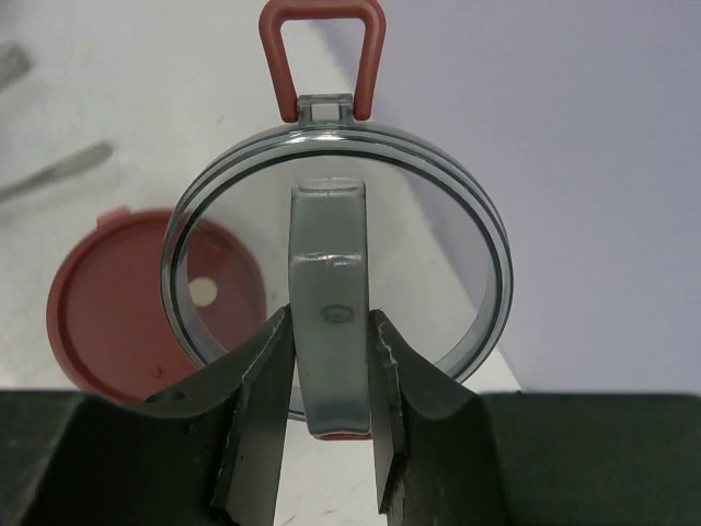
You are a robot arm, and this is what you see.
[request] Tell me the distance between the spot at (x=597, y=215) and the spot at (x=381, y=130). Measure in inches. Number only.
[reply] 12.1
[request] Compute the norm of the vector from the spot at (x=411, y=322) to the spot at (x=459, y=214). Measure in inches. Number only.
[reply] 2.6
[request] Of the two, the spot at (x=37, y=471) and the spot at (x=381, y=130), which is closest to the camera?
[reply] spot at (x=37, y=471)
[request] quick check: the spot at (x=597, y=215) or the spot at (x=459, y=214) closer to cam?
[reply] spot at (x=459, y=214)
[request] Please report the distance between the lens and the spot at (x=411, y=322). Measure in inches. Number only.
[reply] 8.0
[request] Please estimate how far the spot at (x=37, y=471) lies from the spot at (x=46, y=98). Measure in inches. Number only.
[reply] 20.5
